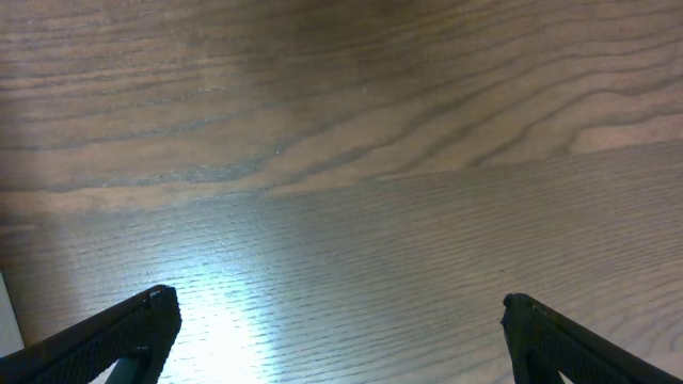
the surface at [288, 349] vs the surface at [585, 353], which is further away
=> the surface at [288, 349]
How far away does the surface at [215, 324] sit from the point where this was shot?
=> approximately 23.6 cm
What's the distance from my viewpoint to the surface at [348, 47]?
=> approximately 22.3 cm
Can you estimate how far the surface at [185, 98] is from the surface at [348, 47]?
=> approximately 10.8 cm
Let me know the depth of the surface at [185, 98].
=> approximately 21.4 cm
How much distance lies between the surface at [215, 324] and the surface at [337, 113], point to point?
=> approximately 16.5 cm
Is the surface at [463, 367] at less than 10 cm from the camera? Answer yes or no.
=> no
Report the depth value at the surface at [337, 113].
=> approximately 22.8 cm
